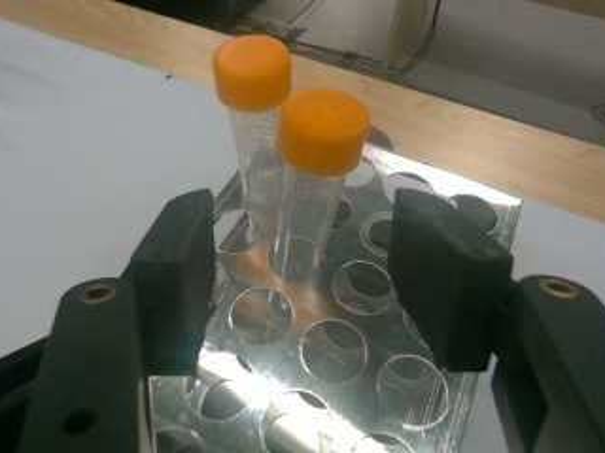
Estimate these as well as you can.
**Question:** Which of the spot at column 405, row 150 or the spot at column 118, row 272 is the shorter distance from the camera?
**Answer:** spot at column 118, row 272

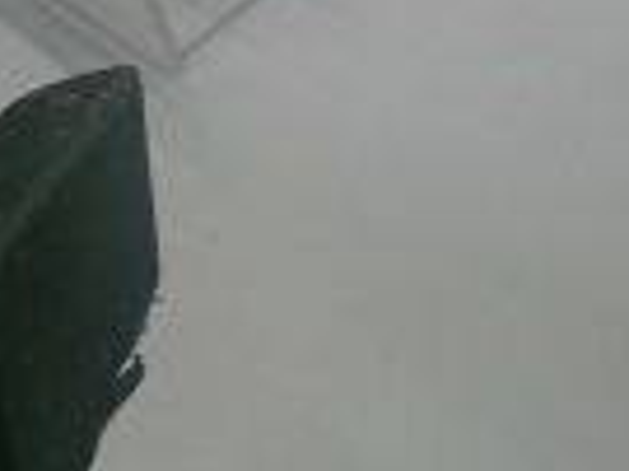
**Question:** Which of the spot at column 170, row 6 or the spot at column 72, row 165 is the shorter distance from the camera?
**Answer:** spot at column 72, row 165

